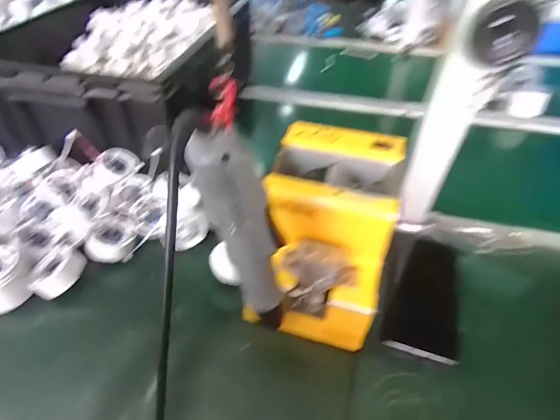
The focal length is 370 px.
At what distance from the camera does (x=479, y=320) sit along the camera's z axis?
1.364ft

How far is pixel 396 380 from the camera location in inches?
14.10

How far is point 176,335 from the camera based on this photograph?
0.387m

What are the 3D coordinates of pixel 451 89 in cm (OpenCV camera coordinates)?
(17.3, -12.2, 38.9)

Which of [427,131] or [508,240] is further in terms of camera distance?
[508,240]

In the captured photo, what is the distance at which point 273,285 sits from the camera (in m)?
0.302

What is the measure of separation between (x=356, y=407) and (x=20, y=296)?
380 mm

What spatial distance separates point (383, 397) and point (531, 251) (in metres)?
0.269

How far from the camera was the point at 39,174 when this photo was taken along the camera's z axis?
0.523 m

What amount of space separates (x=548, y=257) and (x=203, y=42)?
54.4 centimetres

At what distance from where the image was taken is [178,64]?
48.9 cm

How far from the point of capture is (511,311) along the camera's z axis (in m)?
0.421

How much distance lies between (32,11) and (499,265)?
3.249 feet

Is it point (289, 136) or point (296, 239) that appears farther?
point (289, 136)

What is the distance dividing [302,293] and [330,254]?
0.044 m

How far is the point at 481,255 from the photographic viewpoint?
46.9 cm

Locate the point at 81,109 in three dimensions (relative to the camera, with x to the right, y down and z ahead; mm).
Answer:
(-272, -137, 487)

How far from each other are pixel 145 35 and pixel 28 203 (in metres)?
0.387

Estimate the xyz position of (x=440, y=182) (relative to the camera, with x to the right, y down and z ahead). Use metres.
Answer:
(0.188, -0.032, 0.446)

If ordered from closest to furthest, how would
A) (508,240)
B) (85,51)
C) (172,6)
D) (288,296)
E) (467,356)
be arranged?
(288,296), (467,356), (508,240), (85,51), (172,6)

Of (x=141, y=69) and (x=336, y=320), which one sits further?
(x=141, y=69)

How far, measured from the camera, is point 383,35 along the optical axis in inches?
41.68

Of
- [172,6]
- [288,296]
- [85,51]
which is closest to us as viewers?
[288,296]
